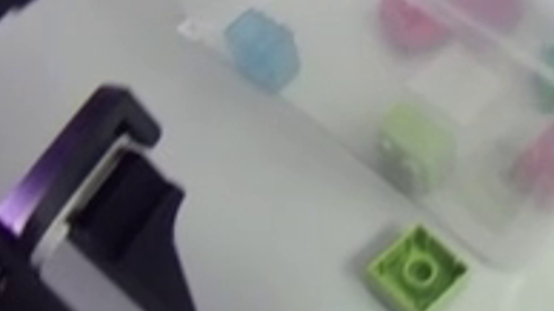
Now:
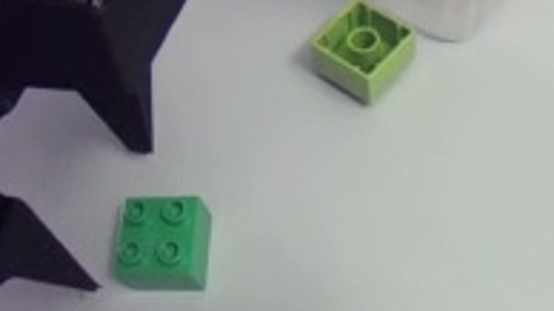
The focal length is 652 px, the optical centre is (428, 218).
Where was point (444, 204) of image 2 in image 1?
out of view
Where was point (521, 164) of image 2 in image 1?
out of view
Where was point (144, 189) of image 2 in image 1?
out of view
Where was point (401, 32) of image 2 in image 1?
[457, 268]
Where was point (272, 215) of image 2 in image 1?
out of view
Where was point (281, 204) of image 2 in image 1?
out of view
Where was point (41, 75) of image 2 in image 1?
out of view
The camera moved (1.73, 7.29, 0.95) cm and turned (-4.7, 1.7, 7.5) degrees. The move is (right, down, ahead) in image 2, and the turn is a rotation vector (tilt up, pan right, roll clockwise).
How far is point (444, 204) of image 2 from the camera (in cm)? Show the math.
In image 1: out of view, so can't triangulate
Estimated depth ≈ 25.6 cm
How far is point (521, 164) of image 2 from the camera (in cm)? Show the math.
In image 1: out of view, so can't triangulate
Estimated depth ≈ 26.4 cm
